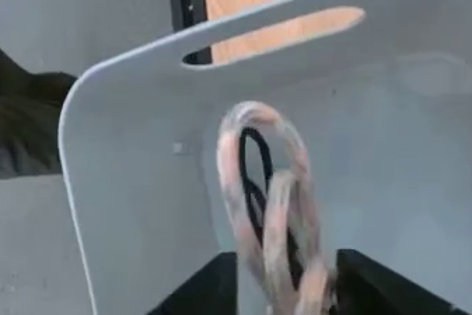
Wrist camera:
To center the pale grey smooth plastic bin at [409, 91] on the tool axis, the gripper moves 5.8 cm right and 2.8 cm up.
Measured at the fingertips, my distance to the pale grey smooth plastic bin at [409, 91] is 11.3 cm.
